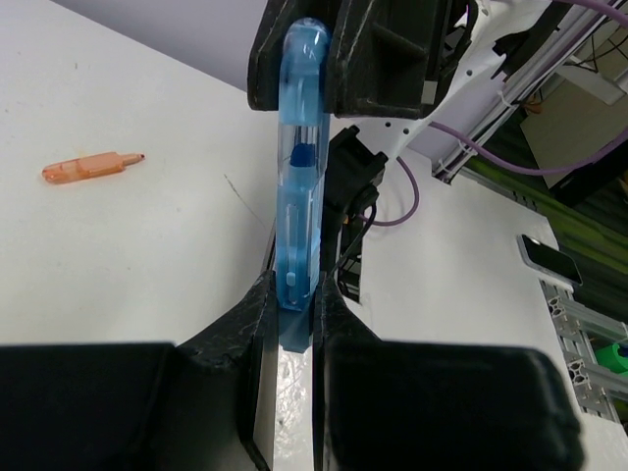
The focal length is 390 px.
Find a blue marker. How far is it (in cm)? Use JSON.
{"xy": [304, 123], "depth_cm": 9.2}
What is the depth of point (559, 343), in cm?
63.6
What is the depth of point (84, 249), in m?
0.394
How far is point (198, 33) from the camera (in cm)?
64.7
